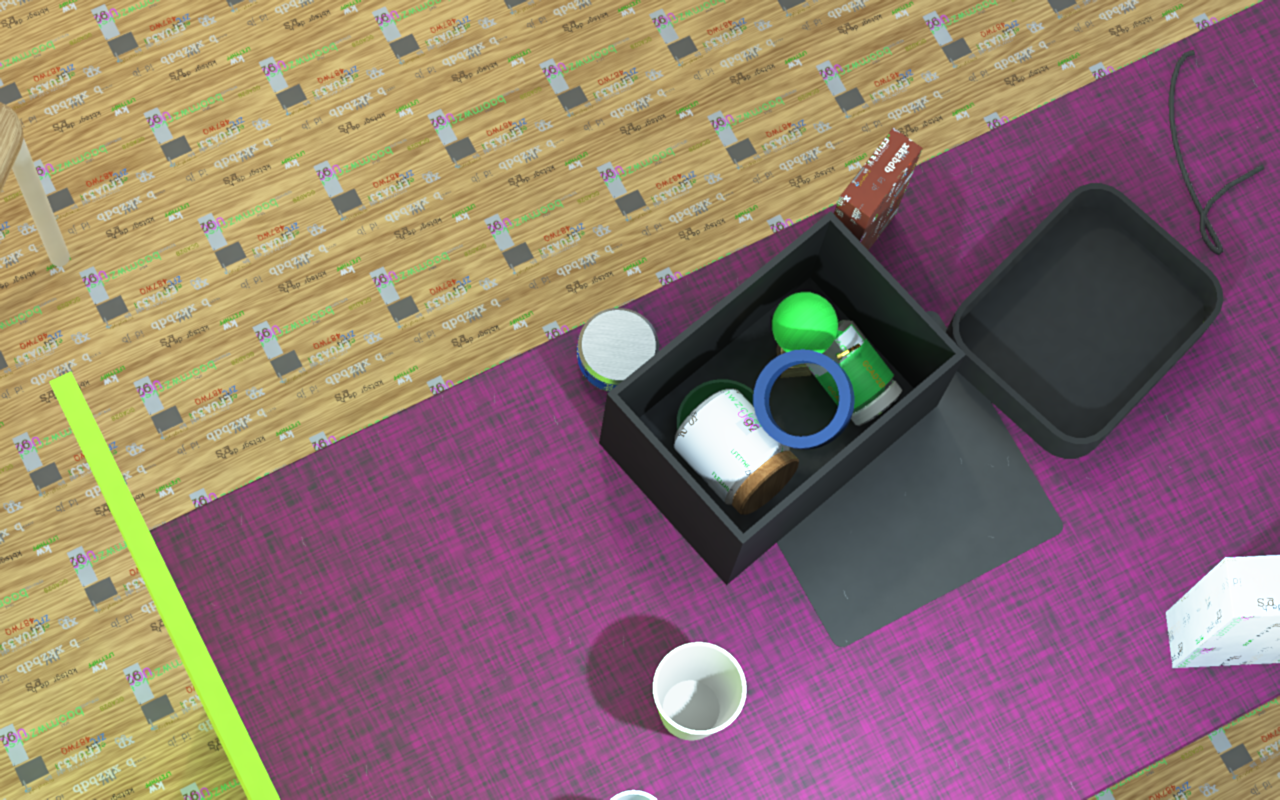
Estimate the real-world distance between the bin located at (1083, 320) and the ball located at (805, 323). 1 foot
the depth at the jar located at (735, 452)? 9 feet
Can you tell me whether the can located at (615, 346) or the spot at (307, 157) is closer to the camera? the can located at (615, 346)
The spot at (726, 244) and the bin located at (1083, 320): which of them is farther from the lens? the spot at (726, 244)
